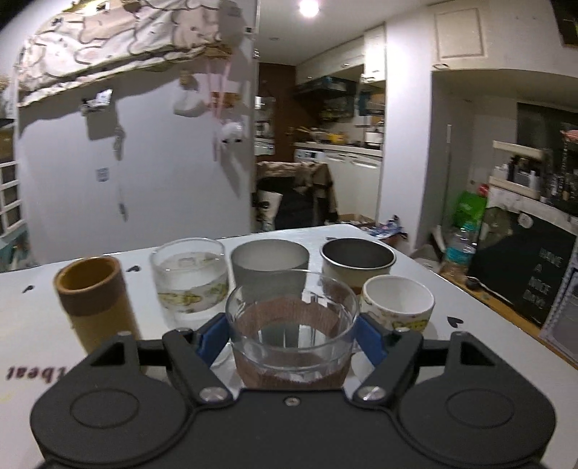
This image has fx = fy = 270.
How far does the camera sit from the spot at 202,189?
104.5 cm
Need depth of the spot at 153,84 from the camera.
79.4 cm
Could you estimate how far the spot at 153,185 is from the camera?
95.9 cm
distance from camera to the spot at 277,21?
151.7 cm
